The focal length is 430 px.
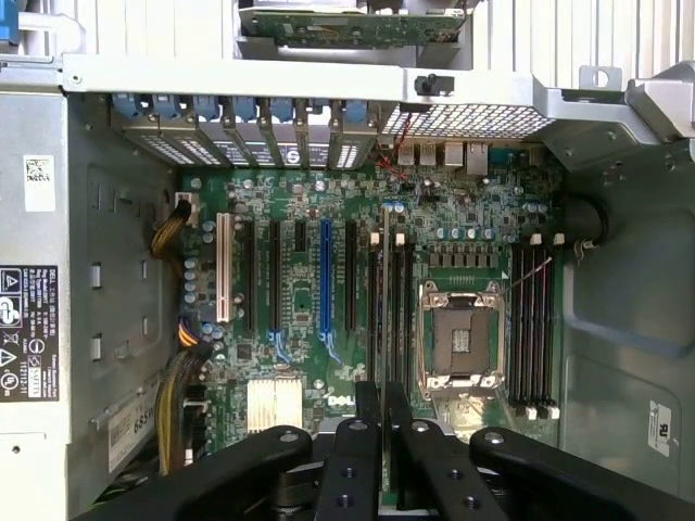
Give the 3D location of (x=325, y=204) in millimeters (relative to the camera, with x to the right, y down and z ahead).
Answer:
(-18, -51, 356)

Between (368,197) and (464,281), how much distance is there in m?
0.109

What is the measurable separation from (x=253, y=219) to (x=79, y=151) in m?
0.154

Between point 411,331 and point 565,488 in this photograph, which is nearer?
point 565,488

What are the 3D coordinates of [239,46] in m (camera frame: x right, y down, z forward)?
(-0.084, -0.172, 0.333)

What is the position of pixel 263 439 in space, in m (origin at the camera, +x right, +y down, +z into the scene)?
(-0.019, 0.041, 0.099)

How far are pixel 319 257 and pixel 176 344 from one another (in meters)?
0.138

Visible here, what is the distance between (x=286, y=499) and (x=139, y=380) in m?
0.227

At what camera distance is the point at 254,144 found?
27.8cm

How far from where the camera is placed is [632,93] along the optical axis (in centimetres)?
22.7

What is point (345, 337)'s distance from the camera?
1.180 ft

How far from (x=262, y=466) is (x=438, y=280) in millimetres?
292

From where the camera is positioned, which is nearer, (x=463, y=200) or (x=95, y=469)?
(x=95, y=469)

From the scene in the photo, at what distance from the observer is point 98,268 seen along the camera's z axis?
226 mm

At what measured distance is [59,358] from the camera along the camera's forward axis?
0.657ft

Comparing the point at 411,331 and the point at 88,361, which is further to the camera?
the point at 411,331

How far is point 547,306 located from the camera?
36.8 centimetres

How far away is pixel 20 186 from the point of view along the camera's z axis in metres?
0.196

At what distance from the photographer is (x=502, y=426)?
0.370 m

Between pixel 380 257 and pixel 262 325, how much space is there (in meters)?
0.113

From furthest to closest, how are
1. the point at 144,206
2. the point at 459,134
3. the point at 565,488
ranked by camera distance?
1. the point at 459,134
2. the point at 144,206
3. the point at 565,488

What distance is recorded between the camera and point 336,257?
14.05 inches

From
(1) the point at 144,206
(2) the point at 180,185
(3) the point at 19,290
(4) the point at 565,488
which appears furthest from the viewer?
(2) the point at 180,185
